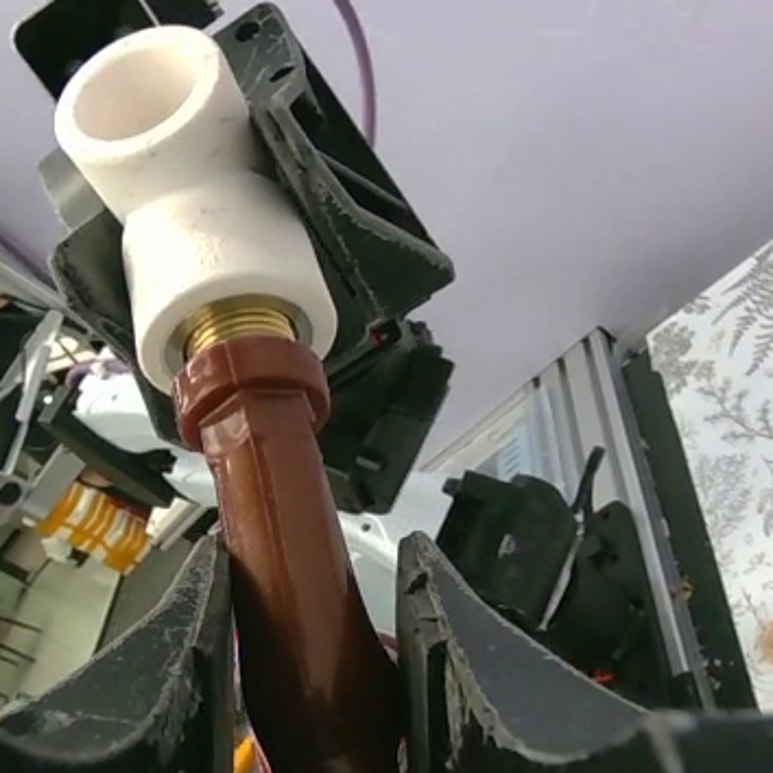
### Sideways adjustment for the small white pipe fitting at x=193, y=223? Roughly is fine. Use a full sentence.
In the left-right direction, the small white pipe fitting at x=193, y=223 is displaced from the claw by 1 inch left.

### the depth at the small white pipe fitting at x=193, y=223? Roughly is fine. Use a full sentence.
In camera coordinates, the small white pipe fitting at x=193, y=223 has a depth of 6 inches.

